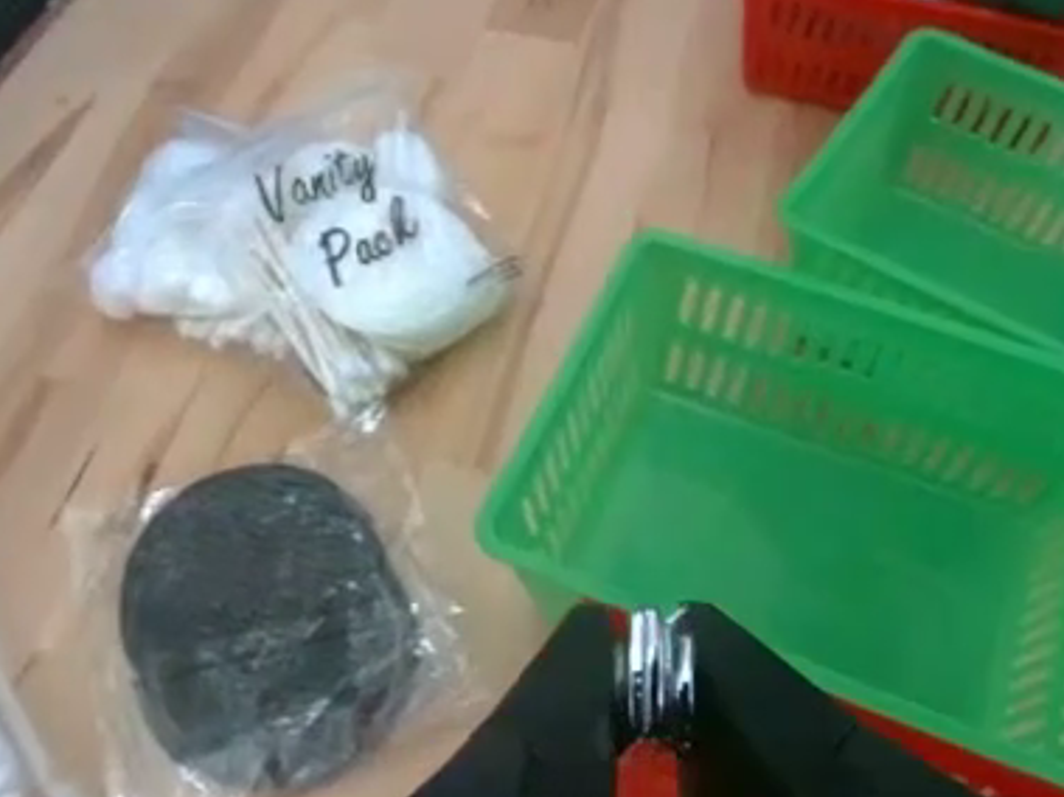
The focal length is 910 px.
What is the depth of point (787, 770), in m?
0.066
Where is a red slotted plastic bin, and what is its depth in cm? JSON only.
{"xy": [829, 26], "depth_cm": 33.7}
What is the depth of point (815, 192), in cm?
28.1
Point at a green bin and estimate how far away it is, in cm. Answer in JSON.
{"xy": [818, 461], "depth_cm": 28.8}
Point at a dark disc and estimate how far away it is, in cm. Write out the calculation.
Pixel: (268, 615)
Opposite edges: (134, 669), (399, 585)
Span in pixels = sqrt((399 - 134)**2 + (669 - 585)**2) = 278 px
Physical span ~ 7.3 cm
Distance from the camera = focal length * physical span / span in pixels = 910 * 7.3 / 278 = 23.9 cm
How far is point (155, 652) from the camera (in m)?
0.243
